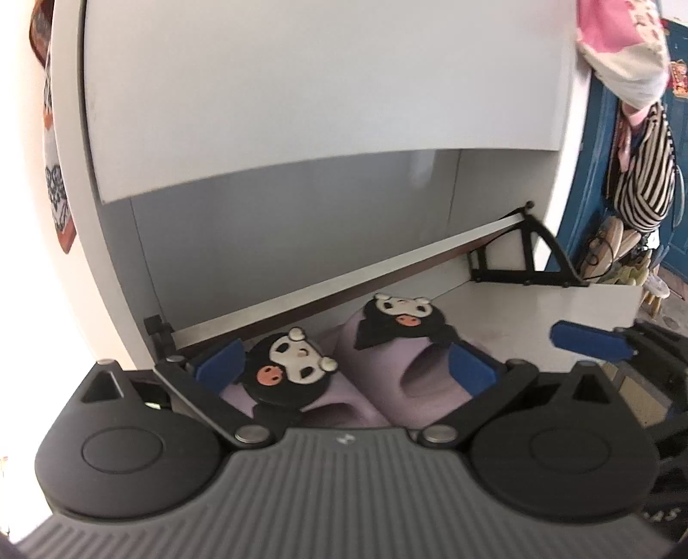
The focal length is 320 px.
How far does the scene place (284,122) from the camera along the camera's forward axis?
134 millimetres

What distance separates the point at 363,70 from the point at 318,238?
26.7cm

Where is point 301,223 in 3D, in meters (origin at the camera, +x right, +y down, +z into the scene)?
(-0.047, -0.054, 0.373)

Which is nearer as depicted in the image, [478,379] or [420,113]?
[478,379]

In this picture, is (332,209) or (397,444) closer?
(397,444)

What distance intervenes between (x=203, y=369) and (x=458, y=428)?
8.5 cm

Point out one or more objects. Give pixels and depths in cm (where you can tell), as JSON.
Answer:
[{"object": "striped bag", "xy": [645, 172]}, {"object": "blue door", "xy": [675, 207]}, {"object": "black hinge bracket", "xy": [533, 254], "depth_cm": 40.3}]

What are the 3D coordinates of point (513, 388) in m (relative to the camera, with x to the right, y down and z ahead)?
(0.047, 0.033, 0.076)

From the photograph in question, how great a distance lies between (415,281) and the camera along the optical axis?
440 mm

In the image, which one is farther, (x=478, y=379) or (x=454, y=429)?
(x=478, y=379)

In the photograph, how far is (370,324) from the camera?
0.743 ft

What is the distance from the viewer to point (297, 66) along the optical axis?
12.4 centimetres

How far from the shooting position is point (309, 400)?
162 millimetres

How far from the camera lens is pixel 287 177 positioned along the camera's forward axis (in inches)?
13.15

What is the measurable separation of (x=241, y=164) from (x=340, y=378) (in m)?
0.129

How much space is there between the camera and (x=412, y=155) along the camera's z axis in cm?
41.9

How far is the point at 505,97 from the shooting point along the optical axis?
0.696ft

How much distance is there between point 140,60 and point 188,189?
0.654 feet
